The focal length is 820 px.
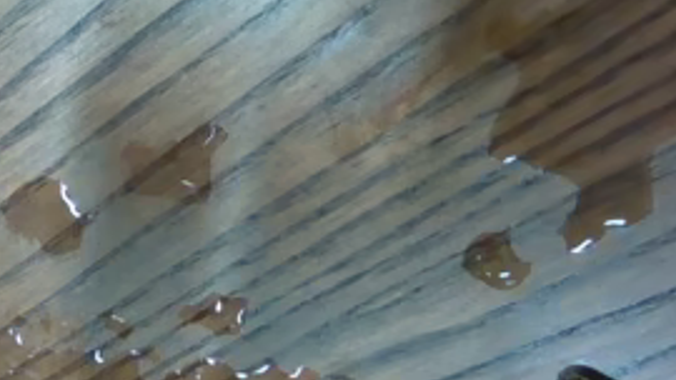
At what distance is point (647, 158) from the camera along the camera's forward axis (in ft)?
0.500

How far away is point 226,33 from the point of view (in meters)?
0.148

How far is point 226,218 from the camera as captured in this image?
0.159 m

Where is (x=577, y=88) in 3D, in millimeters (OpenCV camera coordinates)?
(39, -18, 149)

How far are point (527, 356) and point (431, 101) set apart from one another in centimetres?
5.2

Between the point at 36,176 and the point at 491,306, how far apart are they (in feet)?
0.300

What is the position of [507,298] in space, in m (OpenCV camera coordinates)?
(0.030, 0.019, 0.162)

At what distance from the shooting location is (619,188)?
0.154 metres

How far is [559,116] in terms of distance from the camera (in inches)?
5.92

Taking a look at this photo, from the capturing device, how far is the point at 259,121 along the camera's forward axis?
153mm

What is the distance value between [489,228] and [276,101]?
4.5 cm

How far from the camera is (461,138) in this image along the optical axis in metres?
0.152

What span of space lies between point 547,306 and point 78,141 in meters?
0.093

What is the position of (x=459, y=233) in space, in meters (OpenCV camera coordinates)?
(0.021, 0.008, 0.158)

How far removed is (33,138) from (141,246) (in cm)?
3.1

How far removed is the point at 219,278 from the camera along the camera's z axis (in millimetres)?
164

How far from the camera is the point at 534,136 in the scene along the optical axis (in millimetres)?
152
